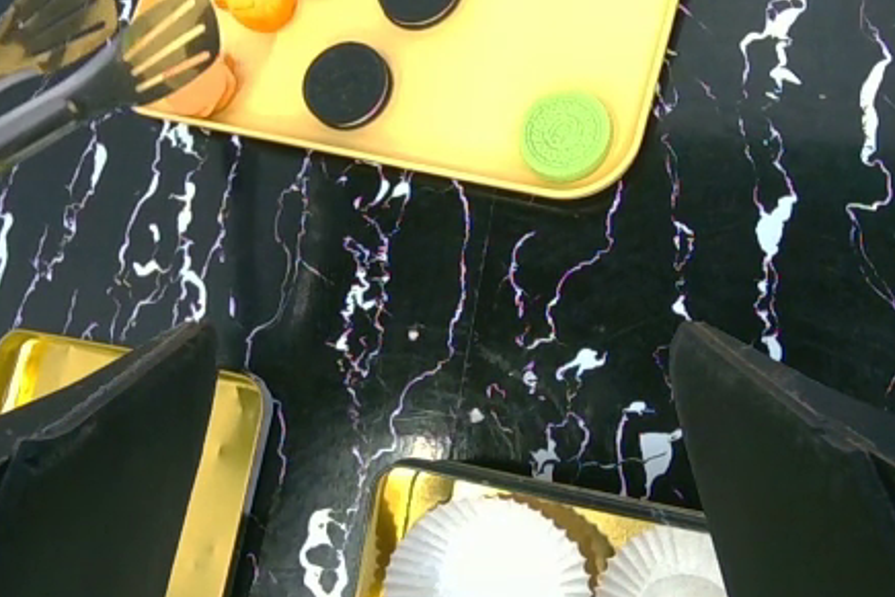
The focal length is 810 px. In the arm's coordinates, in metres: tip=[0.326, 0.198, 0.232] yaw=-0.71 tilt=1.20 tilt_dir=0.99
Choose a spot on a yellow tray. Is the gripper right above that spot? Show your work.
Yellow tray: at (538, 25)
Where the gripper would land: (610, 429)
Offset right in the picture ≈ -0.019 m
Offset up in the picture ≈ 0.197 m
Picture right, in the arm's axes = (cos(yaw), sin(yaw)) = (cos(-0.71), sin(-0.71)) = (0.758, -0.652)
Picture up, in the arm's axes = (-sin(yaw), cos(yaw)) = (0.652, 0.758)
Move = offset right × picture right + offset up × picture up = -0.019 × (0.758, -0.652) + 0.197 × (0.652, 0.758) = (0.114, 0.162) m
New position = tip + move = (0.326, 0.198) + (0.114, 0.162) = (0.440, 0.360) m
Length of the move = √(0.114² + 0.162²) = 0.198 m
Lined up (within 0.02 m)? 0.198 ≥ 0.02, so no
